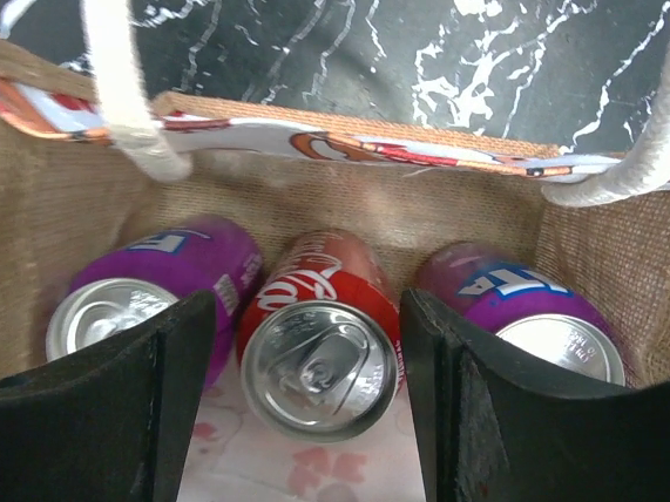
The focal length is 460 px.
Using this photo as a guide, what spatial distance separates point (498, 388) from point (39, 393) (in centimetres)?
6.8

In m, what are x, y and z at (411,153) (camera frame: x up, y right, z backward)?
(0.023, 0.018, -0.106)

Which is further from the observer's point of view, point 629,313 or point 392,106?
point 392,106

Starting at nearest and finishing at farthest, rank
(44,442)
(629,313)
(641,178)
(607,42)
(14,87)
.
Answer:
(44,442), (641,178), (14,87), (629,313), (607,42)

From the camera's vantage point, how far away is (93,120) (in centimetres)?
13.6

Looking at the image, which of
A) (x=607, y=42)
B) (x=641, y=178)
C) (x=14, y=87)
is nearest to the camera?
(x=641, y=178)

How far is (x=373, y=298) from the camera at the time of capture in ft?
0.534

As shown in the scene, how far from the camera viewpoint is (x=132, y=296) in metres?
0.148

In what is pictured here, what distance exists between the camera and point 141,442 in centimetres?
9.0

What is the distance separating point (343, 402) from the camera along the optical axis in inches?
6.28

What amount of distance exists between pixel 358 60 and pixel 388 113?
0.032m

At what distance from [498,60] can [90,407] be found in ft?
0.813

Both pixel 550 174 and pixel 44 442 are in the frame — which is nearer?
pixel 44 442

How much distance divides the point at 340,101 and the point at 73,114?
14.6 cm

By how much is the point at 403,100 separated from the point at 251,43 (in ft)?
0.284

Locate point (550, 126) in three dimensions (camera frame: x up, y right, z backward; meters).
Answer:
(0.068, 0.118, -0.251)

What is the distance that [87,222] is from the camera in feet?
0.581

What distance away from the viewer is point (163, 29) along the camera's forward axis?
0.243 metres

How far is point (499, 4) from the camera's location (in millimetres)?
238

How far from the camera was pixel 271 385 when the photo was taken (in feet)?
0.518

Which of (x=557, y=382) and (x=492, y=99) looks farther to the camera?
(x=492, y=99)

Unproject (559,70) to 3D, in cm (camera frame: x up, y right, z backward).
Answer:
(9.6, 12.0, -24.5)

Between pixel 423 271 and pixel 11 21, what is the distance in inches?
10.21
